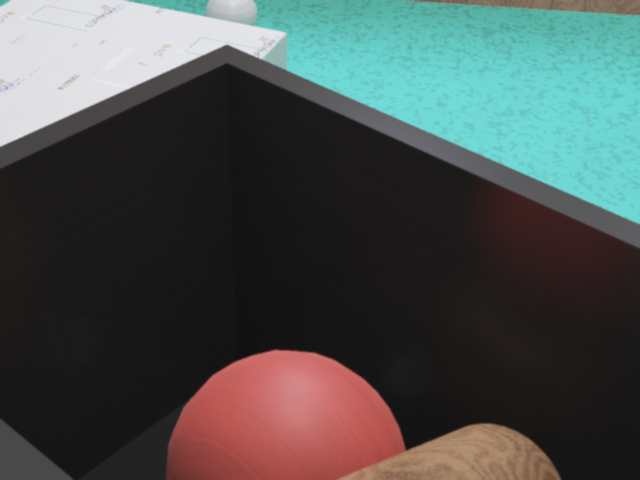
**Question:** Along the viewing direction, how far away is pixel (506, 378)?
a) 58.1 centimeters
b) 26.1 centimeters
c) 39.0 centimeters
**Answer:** c) 39.0 centimeters

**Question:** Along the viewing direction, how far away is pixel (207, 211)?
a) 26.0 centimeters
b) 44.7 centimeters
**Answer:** b) 44.7 centimeters

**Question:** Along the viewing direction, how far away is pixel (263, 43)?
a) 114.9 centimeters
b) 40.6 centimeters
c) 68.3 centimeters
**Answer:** c) 68.3 centimeters

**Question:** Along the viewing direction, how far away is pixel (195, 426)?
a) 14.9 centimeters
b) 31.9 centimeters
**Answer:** b) 31.9 centimeters

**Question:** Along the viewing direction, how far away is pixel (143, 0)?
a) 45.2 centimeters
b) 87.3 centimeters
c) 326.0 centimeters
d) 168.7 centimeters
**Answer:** b) 87.3 centimeters

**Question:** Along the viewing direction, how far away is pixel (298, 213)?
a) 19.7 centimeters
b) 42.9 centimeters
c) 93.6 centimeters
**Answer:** b) 42.9 centimeters

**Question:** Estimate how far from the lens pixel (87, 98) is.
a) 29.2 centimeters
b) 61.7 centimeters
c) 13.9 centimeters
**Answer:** b) 61.7 centimeters

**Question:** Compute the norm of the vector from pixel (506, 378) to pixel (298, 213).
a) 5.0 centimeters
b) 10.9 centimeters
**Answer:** b) 10.9 centimeters

